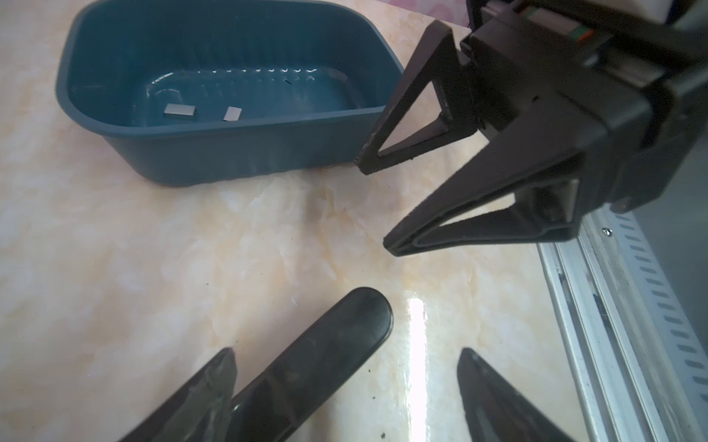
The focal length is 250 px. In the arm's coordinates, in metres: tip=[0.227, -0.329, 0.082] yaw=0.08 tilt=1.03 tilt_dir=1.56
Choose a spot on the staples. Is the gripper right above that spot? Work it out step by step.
Staples: pixel (179, 111)
Going straight down, the gripper lands at: (336, 366)
Error right in the image: about -0.143 m
Error up in the image: about 0.196 m
Image right, in the arm's axes = (cos(yaw), sin(yaw)) = (cos(0.08), sin(0.08)) = (0.997, 0.080)
Image up, in the arm's axes = (-sin(yaw), cos(yaw)) = (-0.080, 0.997)
Move = error right * image right + error up * image up = -0.143 * (0.997, 0.080) + 0.196 * (-0.080, 0.997) = (-0.158, 0.184) m
New position = tip + move = (0.227, -0.329) + (-0.158, 0.184) = (0.069, -0.145) m
Distance to move = sqrt((-0.158)^2 + 0.184^2) = 0.243 m
Lined up (within 0.02 m)? 0.243 >= 0.02, so no
